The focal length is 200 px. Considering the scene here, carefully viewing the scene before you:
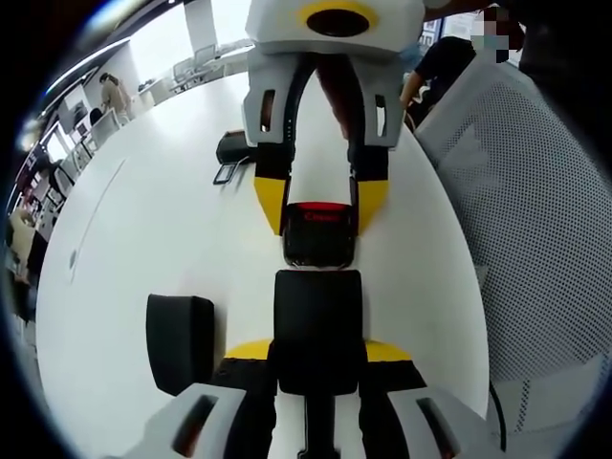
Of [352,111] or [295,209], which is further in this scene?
[295,209]

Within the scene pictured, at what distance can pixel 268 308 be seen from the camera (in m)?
0.140

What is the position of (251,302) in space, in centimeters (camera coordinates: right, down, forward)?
(-4.8, 4.3, 14.2)

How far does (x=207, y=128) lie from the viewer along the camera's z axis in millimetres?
265

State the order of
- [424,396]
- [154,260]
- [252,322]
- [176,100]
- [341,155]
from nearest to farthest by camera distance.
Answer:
[424,396]
[252,322]
[154,260]
[341,155]
[176,100]

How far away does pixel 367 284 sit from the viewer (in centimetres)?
14.7

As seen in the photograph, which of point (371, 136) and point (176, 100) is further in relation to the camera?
point (176, 100)

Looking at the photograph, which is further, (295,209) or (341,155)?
(341,155)

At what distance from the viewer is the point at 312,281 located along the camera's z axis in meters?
0.112

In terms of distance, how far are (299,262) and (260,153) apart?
0.080 metres

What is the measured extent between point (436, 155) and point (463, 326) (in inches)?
8.58

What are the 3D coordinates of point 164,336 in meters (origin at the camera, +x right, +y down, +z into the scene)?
(-0.101, 0.062, 0.099)

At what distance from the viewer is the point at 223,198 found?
7.42 inches

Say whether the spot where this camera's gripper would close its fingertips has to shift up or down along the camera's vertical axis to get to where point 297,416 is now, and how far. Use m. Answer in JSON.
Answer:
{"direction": "down", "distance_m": 0.060}

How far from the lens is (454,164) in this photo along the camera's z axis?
0.646 feet

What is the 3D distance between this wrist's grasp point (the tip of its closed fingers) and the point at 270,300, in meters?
0.049

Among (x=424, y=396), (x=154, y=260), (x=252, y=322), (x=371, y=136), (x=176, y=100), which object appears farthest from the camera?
(x=176, y=100)

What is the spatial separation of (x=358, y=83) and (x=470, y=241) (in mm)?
192

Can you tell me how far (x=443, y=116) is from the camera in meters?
0.195

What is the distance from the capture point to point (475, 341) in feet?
0.391

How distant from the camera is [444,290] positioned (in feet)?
0.467

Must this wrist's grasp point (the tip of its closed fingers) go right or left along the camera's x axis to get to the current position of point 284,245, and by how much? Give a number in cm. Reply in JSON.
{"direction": "left", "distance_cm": 2.6}

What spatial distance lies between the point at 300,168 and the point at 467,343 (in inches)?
9.16

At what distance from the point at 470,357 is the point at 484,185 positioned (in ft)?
0.572

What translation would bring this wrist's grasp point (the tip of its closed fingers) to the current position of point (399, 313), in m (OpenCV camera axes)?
(0.059, -0.007, 0.021)

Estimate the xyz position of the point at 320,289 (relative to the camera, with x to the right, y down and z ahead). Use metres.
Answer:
(0.003, 0.025, 0.110)

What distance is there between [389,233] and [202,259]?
0.540 ft
